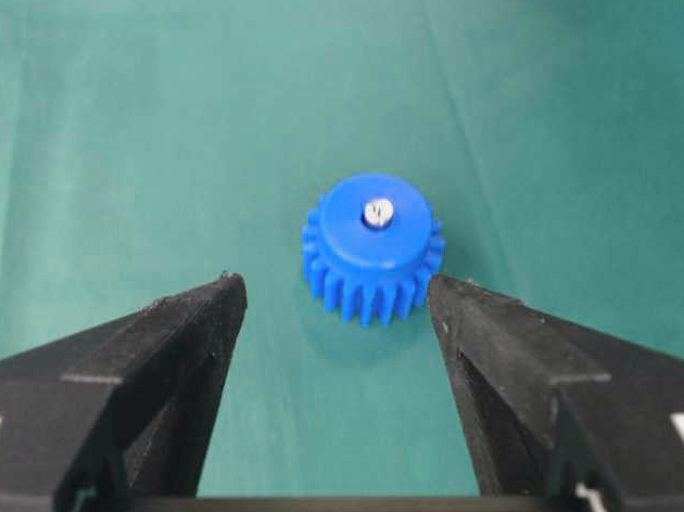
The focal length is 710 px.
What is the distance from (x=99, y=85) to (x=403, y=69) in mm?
173

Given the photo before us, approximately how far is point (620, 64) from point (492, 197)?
0.133 m

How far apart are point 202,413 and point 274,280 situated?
210 mm

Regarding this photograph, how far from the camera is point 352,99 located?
0.400m

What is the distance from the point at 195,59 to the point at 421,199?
0.180m

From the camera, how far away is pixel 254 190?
1.197 feet

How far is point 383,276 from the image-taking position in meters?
0.300

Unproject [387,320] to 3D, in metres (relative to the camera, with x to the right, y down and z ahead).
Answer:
(0.021, 0.030, 0.325)

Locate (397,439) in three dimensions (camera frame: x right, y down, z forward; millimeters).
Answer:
(24, 79, 301)

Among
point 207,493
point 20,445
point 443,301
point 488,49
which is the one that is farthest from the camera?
point 488,49

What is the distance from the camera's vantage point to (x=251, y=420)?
0.993ft

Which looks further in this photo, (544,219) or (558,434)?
(544,219)

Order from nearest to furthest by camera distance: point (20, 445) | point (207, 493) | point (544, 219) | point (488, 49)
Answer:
point (20, 445)
point (207, 493)
point (544, 219)
point (488, 49)

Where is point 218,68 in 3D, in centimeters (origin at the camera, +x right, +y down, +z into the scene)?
(-7.1, -10.8, 40.8)

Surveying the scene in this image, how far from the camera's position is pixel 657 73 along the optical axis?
42.0 cm

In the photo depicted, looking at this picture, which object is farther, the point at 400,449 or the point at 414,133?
the point at 414,133

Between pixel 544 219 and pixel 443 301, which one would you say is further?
pixel 544 219

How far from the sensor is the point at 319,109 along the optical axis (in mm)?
395

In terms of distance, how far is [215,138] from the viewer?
1.252 feet

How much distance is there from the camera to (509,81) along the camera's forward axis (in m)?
0.412

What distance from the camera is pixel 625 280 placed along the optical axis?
0.346 metres

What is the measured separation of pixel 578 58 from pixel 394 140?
0.431 feet

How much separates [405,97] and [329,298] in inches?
5.71
